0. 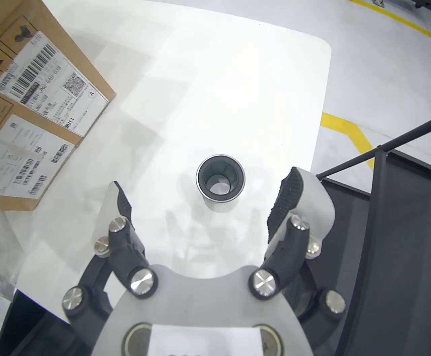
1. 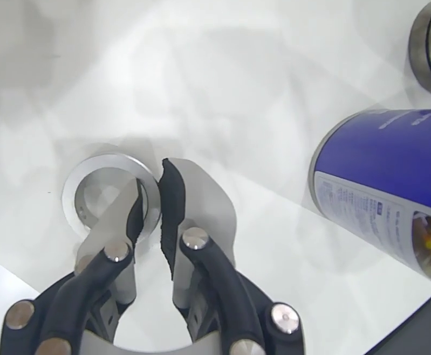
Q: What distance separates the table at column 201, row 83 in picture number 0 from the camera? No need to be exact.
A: about 27 centimetres
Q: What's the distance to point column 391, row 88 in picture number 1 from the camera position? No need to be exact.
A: about 15 centimetres
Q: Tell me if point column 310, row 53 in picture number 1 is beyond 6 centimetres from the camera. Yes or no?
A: yes
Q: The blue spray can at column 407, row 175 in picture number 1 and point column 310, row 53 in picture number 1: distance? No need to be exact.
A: about 7 centimetres
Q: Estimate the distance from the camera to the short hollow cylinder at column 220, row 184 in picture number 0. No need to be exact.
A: about 23 centimetres
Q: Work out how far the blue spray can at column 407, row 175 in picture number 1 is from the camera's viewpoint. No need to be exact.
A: about 10 centimetres
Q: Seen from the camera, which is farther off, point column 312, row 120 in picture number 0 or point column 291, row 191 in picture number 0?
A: point column 312, row 120 in picture number 0
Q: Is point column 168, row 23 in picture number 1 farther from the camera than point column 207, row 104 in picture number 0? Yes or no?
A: no
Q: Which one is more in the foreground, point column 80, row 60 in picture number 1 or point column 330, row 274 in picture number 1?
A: point column 80, row 60 in picture number 1
